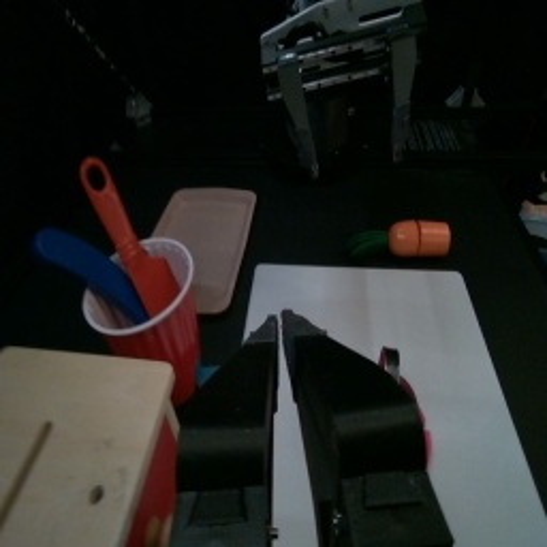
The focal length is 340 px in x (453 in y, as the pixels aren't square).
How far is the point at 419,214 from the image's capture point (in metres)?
0.505

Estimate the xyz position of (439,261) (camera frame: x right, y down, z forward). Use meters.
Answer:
(0.217, -0.017, 0.440)

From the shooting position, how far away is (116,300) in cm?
30.9

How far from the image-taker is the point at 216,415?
3.00 inches

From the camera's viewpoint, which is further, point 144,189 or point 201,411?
point 144,189

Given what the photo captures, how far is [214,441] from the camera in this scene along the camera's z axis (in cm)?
7.1

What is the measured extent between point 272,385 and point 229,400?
0.015 metres

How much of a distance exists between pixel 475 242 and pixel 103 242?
0.556 meters

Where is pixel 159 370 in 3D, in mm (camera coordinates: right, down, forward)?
(-86, 51, 246)

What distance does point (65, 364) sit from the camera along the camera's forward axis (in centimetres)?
25.3

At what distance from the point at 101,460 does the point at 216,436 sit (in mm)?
178

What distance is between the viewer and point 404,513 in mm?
66

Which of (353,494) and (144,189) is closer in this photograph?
(353,494)

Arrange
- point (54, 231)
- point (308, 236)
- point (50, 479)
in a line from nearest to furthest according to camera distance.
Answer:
1. point (50, 479)
2. point (54, 231)
3. point (308, 236)

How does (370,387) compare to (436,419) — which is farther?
(436,419)

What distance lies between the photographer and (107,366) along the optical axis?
0.250m

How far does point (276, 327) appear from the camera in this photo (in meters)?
0.129

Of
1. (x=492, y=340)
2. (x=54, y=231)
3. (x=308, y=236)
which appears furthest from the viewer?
(x=308, y=236)

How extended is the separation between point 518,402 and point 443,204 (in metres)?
0.266

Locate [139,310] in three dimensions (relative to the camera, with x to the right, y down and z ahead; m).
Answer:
(-0.133, 0.024, 0.327)

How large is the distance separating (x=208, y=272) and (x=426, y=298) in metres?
0.282

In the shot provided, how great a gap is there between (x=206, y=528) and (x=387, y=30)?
274mm

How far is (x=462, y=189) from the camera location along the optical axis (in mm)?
537
